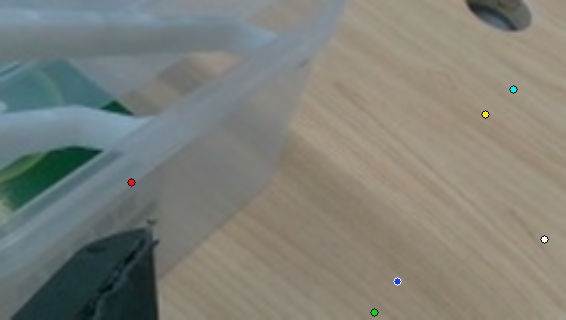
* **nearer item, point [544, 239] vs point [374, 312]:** point [374, 312]
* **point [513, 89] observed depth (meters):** 0.375
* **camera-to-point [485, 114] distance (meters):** 0.354
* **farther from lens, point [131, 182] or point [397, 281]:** point [397, 281]
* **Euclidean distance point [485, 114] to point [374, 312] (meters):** 0.154
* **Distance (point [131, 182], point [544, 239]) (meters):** 0.223
